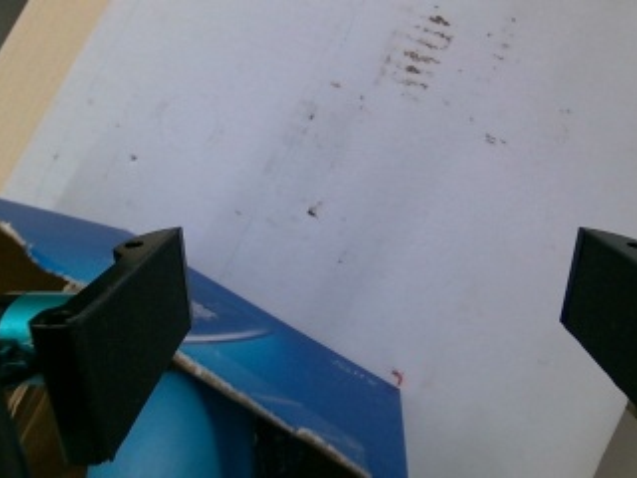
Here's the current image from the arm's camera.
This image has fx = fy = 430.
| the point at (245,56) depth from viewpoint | 35.3 centimetres. |
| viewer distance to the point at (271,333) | 27.1 centimetres. |
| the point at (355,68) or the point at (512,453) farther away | The point at (355,68). |
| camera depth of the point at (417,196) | 32.0 centimetres. |
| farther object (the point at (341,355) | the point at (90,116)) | The point at (90,116). |
